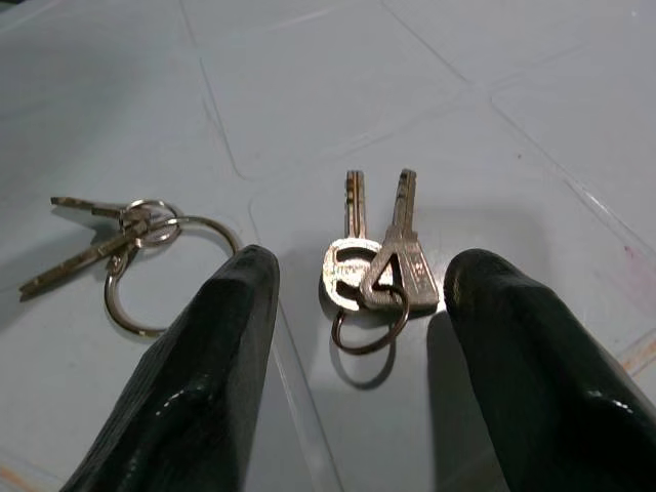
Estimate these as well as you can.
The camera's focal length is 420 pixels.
Out of the spot at pixel 474,53 and the spot at pixel 203,147, which is closer in?

The spot at pixel 203,147

Are the camera and the spot at pixel 437,463 separated by more than 0.04 m?

Yes

In this image, is the spot at pixel 588,288 over 0.05 m away from the camera?

Yes

What's the depth of the spot at pixel 606,239 in this frame?

~0.127 m

Q: distance between the spot at pixel 203,147 and the spot at pixel 437,463?

~0.129 m

Is the spot at pixel 297,106 more remote from the camera than the spot at pixel 501,475?

Yes

Give me the direct distance from the spot at pixel 501,475 to the spot at pixel 297,106.

~0.142 m

I'm wondering how far the spot at pixel 606,239 is from the spot at pixel 588,288.

~0.020 m

